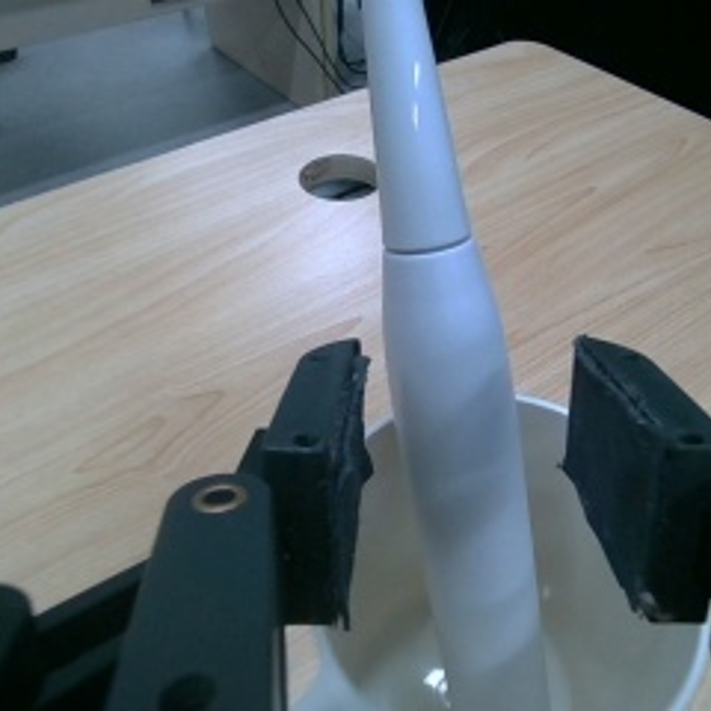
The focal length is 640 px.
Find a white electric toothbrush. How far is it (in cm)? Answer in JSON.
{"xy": [448, 377], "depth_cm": 9.7}
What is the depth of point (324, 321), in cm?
29.2
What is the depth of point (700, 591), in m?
0.077
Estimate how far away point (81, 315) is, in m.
0.289
